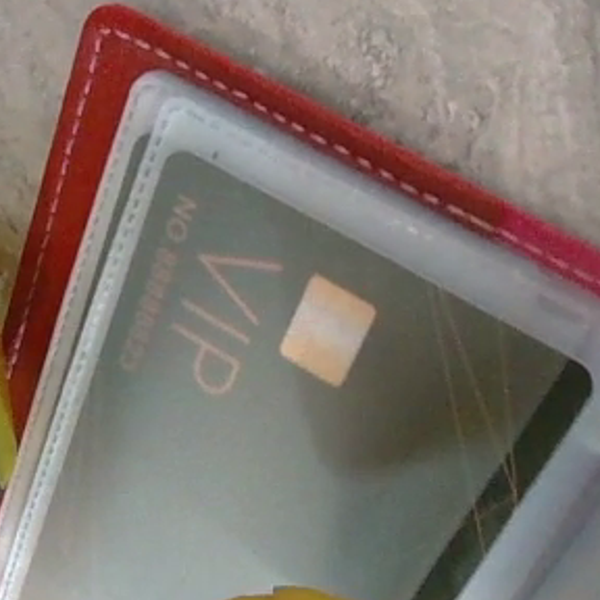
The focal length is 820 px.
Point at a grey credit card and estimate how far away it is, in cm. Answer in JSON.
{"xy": [307, 417], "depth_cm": 10.1}
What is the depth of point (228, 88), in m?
0.104
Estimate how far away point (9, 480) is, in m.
0.117
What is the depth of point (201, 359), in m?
0.106
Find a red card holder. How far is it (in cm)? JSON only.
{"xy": [126, 46], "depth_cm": 10.9}
